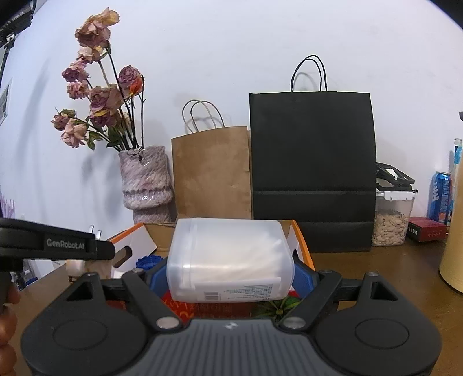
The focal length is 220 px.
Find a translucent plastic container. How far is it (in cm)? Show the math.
Position in the image: (231, 257)
Edges: (167, 260), (293, 259)
Apparent size = √((293 - 167)² + (260 - 259)²) = 126 px
Real size ≈ 7.5 cm
Distance from the camera = focal length · real size / apparent size = 220 · 7.5 / 126 = 13.1 cm
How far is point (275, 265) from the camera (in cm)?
12.2
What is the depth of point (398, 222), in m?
0.362
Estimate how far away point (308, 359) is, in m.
0.040
